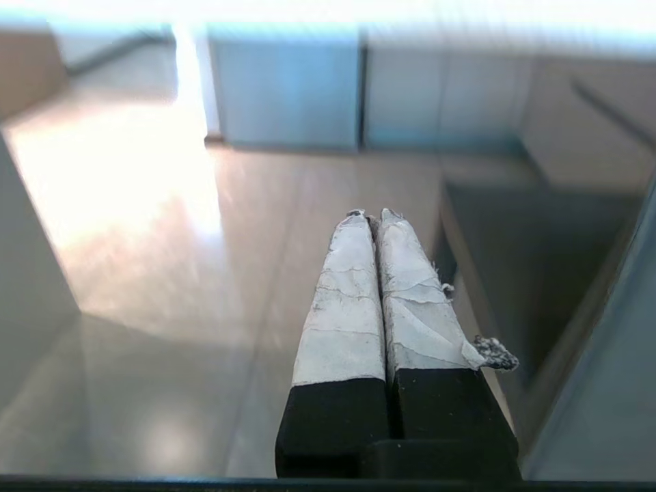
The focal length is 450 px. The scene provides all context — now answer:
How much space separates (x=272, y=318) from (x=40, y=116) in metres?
2.045

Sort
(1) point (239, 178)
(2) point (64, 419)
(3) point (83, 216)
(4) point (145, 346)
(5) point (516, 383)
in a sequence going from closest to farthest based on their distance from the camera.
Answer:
1. (5) point (516, 383)
2. (2) point (64, 419)
3. (4) point (145, 346)
4. (3) point (83, 216)
5. (1) point (239, 178)

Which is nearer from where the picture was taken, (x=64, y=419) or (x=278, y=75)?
(x=64, y=419)

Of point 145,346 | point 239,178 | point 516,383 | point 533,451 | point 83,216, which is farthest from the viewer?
point 239,178

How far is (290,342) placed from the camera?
114.5 cm

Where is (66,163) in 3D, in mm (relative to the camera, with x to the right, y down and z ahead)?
(-1148, -363, 1950)

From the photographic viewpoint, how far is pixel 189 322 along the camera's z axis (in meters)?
1.198

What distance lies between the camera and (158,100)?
8.617ft

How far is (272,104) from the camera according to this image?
6.562ft

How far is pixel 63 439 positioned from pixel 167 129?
1737 mm

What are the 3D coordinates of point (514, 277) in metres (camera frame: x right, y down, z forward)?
(0.197, 0.033, 0.463)

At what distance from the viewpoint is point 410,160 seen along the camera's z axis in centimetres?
209.0

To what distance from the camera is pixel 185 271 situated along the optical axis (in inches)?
54.22

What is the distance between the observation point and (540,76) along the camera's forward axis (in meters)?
1.833

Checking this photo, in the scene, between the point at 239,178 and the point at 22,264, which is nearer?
the point at 22,264

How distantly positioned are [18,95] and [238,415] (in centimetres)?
230.7

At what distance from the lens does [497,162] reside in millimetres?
2098

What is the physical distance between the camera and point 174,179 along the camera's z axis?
1868 mm

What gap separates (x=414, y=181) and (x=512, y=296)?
5.035 feet

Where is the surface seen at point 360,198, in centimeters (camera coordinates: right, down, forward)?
(13.3, -19.2, 178.3)

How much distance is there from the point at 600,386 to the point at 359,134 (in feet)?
6.229

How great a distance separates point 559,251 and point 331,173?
1515 millimetres

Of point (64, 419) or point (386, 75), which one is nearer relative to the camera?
point (64, 419)
